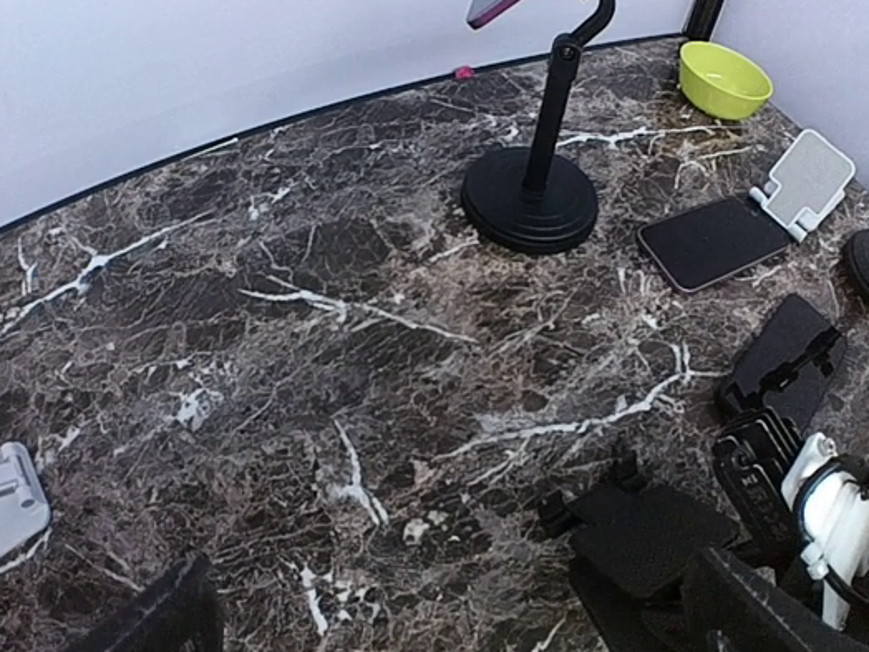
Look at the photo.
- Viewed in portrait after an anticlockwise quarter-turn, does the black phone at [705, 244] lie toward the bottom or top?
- Top.
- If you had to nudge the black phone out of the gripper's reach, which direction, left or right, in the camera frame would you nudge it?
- Right.
